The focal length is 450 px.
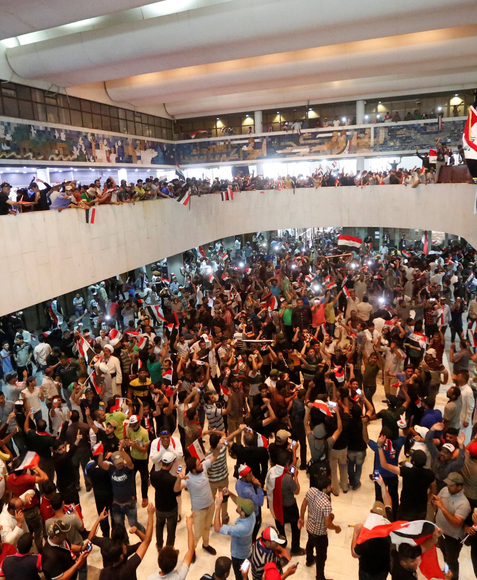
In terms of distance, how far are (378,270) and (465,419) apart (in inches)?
371

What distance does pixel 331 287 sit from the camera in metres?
12.6

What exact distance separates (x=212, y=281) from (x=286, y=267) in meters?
2.96

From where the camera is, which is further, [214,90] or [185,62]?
[214,90]

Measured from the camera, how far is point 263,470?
5.90 metres

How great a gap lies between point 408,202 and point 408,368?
12158 millimetres

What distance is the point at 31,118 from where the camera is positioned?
711 inches

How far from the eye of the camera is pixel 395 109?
2740cm

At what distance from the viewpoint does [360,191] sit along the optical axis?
64.6ft

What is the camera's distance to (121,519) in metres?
5.41

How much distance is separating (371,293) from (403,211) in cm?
630

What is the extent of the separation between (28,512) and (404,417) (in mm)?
5350

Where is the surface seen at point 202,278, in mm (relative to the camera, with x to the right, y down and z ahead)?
(-1384, -448, 17172)

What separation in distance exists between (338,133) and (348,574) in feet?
87.1

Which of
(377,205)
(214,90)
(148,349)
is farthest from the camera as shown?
(214,90)

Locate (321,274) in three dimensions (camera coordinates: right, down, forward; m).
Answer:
(3.07, -0.57, 16.35)

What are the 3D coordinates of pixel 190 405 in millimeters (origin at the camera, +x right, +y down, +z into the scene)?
(-744, 1788, 6895)

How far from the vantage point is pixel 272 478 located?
500cm

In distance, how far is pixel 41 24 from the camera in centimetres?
1200

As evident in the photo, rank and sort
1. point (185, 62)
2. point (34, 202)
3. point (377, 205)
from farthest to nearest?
point (377, 205) > point (185, 62) > point (34, 202)

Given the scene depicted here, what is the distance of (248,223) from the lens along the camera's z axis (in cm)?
2106

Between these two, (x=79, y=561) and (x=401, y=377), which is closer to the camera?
(x=79, y=561)

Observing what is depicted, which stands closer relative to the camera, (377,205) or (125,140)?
(377,205)
